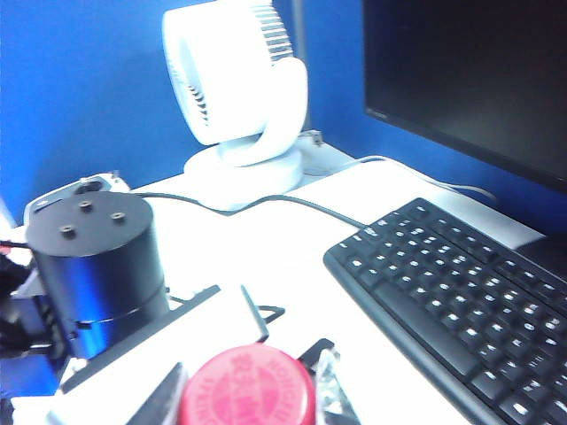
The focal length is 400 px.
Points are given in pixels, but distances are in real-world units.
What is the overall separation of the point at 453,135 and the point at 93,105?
1.897 feet

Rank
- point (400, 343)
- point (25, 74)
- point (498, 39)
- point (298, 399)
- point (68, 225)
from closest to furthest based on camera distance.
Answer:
point (298, 399), point (68, 225), point (498, 39), point (400, 343), point (25, 74)

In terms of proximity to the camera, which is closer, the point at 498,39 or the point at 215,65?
the point at 498,39

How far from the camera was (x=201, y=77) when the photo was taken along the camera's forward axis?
54.3 cm

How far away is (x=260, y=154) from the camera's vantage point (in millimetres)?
649

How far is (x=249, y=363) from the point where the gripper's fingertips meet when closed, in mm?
7

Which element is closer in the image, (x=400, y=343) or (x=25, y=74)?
(x=400, y=343)

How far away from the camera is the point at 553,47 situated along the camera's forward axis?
0.271 m

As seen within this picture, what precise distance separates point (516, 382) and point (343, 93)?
0.578 metres

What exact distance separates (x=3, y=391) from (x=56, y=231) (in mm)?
143

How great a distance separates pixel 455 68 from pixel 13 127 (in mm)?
647

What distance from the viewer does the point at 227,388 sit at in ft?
0.279

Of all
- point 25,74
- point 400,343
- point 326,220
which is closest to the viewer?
point 400,343

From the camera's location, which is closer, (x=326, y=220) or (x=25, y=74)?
(x=326, y=220)

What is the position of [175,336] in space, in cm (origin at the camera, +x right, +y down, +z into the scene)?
(-3.8, 4.3, 13.8)

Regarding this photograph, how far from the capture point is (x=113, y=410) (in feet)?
0.395

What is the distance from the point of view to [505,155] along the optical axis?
338 millimetres

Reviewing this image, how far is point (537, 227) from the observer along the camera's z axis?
19.43 inches

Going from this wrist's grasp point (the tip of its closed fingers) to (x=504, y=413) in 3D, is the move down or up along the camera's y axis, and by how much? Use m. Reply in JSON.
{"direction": "down", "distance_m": 0.107}

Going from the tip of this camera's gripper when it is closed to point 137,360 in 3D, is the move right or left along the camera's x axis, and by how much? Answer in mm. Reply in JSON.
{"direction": "left", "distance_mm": 40}

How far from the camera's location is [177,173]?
81.0 cm

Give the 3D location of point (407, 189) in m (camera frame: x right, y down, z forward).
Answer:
(0.169, -0.030, 0.575)

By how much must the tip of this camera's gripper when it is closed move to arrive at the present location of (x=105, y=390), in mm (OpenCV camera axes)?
(-47, 18, 29)

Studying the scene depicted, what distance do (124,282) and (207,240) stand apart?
12.57 inches

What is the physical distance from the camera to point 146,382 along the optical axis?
12.7cm

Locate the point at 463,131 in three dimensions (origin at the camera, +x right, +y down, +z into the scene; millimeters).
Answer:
(159, -72, 366)

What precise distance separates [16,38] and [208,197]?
0.361 metres
